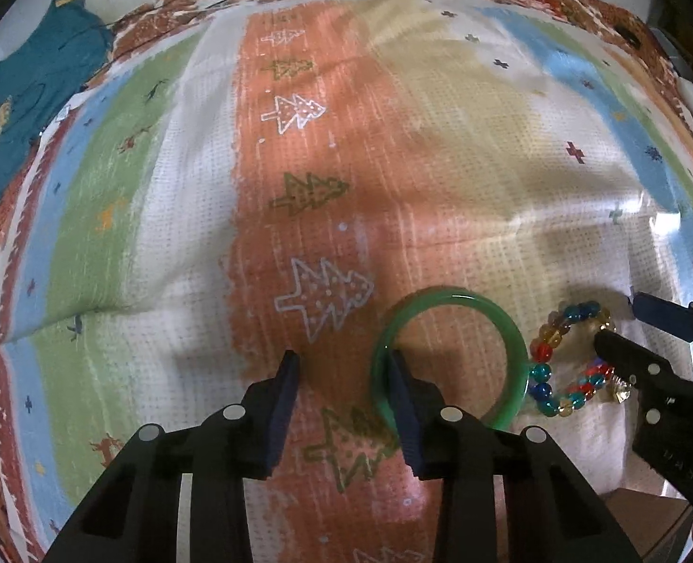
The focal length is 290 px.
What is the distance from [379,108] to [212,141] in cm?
11.2

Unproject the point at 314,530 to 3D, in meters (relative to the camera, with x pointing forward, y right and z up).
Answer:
(0.089, -0.013, -0.105)

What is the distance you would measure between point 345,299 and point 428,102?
146mm

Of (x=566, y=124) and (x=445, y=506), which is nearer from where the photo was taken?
(x=445, y=506)

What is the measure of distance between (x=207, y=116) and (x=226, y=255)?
131 millimetres

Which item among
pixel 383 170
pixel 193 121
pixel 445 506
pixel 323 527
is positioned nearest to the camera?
pixel 445 506

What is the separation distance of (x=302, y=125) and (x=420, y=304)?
0.427 ft

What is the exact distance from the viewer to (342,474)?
10.1 cm

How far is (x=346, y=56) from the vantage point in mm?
189

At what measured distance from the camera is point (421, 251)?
128 mm

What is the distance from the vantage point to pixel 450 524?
39 mm

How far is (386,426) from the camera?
110mm

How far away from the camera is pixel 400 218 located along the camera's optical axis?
0.123 metres

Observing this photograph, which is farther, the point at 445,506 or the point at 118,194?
the point at 118,194

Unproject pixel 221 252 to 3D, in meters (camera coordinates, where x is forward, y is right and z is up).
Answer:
(0.126, -0.058, 0.014)

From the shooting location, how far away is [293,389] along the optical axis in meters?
0.104

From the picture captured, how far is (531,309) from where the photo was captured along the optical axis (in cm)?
12.0

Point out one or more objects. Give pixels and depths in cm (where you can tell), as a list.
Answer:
- teal garment [39,86]
- multicoloured bead bracelet [542,350]
- striped cloth [318,166]: 15.4 cm
- green jade bangle [507,341]
